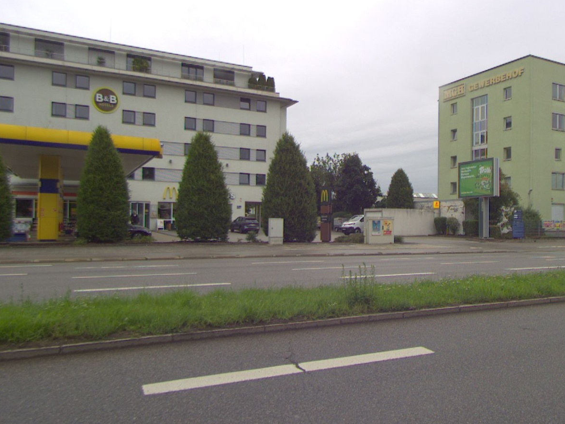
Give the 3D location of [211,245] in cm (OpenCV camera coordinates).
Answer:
(-326, 149, 2243)

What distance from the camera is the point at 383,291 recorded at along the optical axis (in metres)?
7.11

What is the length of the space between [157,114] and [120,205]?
93.5ft

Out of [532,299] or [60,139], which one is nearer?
[532,299]

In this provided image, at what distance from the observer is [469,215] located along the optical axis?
40081 millimetres

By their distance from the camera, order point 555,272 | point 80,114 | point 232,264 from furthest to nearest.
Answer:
point 80,114 > point 232,264 > point 555,272

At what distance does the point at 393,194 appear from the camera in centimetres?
4580

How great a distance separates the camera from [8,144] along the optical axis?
26.2 metres

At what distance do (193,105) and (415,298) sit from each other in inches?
1883

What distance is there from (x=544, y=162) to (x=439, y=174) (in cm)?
1391

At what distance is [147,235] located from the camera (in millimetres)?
24841

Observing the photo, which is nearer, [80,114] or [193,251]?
[193,251]

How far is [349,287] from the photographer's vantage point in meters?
6.99

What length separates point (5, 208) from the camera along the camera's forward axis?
22.3m

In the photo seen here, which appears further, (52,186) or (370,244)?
(52,186)

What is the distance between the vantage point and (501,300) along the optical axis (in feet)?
24.9

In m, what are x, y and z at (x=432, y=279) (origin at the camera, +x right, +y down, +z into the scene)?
(2.73, 1.19, 8.37)

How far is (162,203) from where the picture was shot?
5069 cm

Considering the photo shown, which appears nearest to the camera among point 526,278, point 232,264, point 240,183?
point 526,278

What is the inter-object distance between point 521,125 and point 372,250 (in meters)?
35.8

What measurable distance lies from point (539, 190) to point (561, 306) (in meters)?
48.8

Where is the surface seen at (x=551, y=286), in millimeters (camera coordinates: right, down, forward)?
(4969, 1330, 8250)

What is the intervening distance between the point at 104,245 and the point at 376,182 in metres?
35.9
